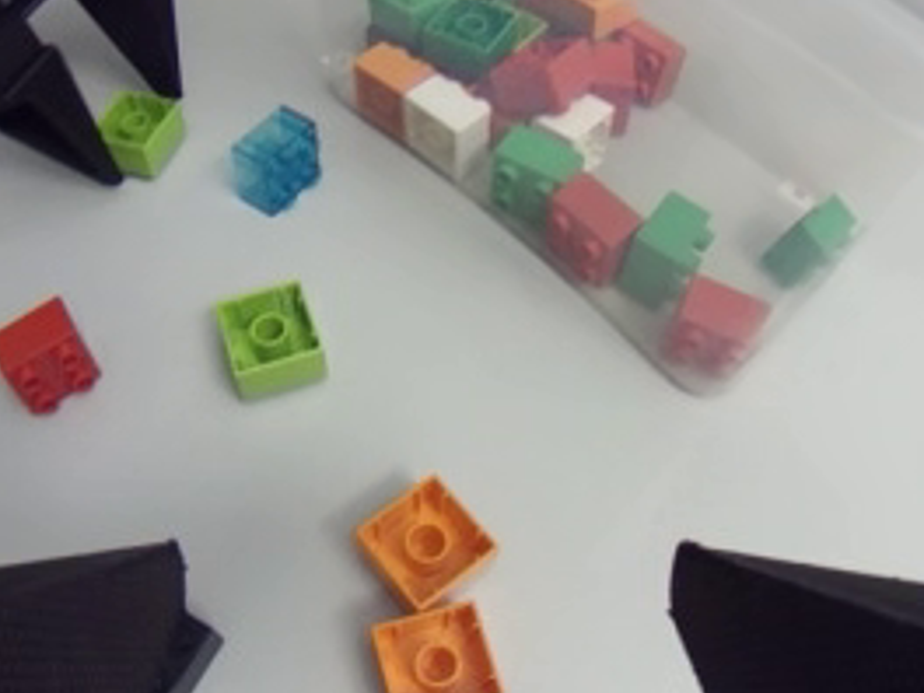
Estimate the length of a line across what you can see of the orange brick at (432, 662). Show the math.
Actual span ≈ 3.2 cm
Opposite edges: (384, 678), (488, 646)
Span in pixels = √((488 − 384)² + (678 − 646)²) = 109 px
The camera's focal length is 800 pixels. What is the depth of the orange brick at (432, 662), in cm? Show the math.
Distance from the camera = focal length × actual span ÷ span in pixels = 800 × 3.2 ÷ 109 = 23.5 cm
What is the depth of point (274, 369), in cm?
26.4
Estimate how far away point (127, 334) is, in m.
0.291
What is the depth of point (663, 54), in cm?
19.2
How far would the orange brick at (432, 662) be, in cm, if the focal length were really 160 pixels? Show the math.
Distance from the camera = focal length × actual span ÷ span in pixels = 160 × 3.2 ÷ 109 = 4.7 cm
